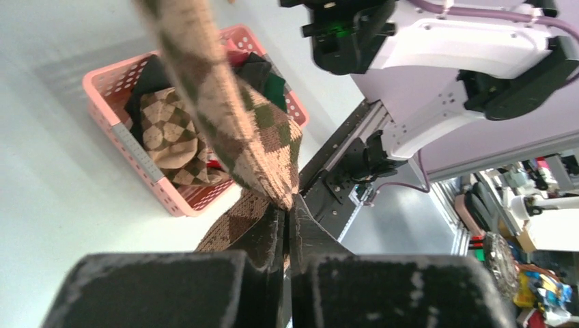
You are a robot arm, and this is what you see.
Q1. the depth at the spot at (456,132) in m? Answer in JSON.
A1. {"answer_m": 0.839}

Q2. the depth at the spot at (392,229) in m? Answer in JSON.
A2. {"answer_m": 0.756}

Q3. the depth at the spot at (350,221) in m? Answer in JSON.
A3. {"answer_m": 0.656}

